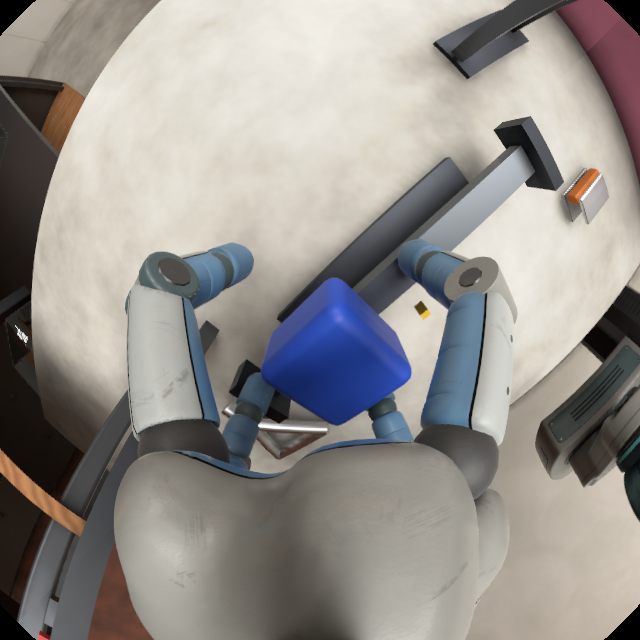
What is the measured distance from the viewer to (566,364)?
4.124ft

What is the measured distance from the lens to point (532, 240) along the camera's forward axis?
178 mm

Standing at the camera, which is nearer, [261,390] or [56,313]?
[261,390]

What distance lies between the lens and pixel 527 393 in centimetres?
142.9

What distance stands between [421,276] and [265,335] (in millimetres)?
160

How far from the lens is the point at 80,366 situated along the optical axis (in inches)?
10.50

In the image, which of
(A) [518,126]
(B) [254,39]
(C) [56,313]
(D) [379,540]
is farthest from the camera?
(C) [56,313]

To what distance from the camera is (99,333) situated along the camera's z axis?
23.6 centimetres

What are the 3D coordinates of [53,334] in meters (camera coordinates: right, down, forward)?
(-0.404, 0.022, 0.241)

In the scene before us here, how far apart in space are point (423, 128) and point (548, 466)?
0.58m

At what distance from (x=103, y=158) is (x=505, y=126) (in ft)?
1.04

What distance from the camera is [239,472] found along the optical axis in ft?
0.14

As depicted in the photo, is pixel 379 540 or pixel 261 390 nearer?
pixel 379 540

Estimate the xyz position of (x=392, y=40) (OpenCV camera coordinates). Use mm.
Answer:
(55, -211, 106)

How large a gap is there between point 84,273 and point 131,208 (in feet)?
0.36

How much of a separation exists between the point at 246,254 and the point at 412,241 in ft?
0.28

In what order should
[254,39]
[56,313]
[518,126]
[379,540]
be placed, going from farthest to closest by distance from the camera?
1. [56,313]
2. [254,39]
3. [518,126]
4. [379,540]

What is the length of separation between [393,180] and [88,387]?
0.49 meters

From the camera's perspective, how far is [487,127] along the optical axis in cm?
13.5

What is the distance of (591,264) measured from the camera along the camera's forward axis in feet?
0.59

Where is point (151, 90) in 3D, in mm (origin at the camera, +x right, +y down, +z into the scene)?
(-140, -191, 119)

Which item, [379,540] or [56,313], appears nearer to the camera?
[379,540]

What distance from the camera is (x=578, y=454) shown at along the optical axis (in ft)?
0.82
